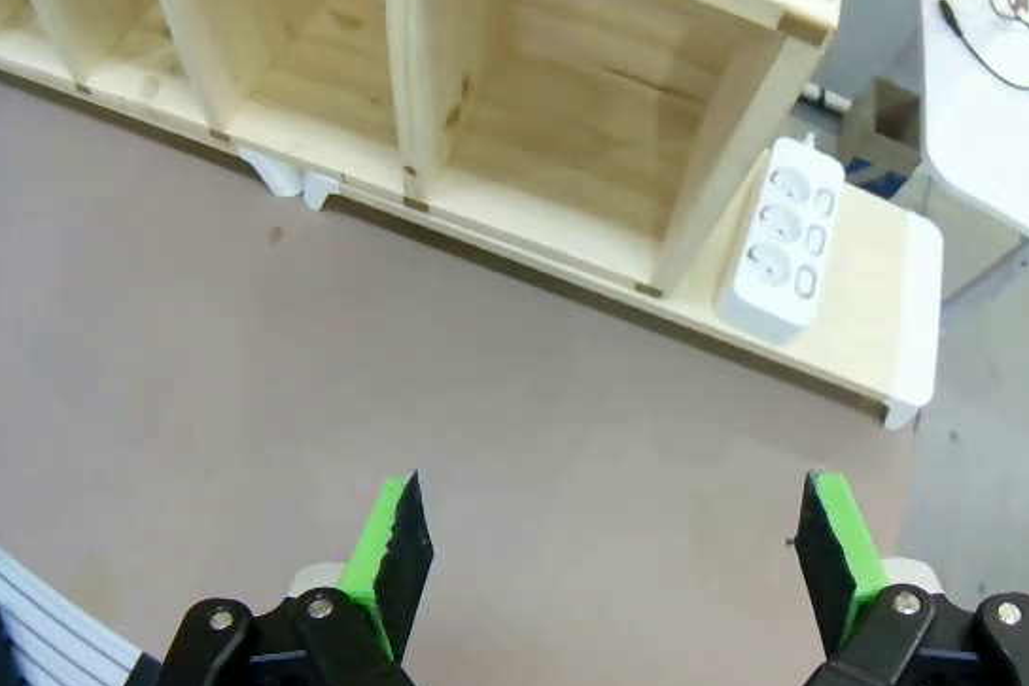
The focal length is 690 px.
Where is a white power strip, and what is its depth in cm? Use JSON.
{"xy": [772, 286], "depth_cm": 50.3}
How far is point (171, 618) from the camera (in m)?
0.397
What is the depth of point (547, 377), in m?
0.536
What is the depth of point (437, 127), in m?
0.459
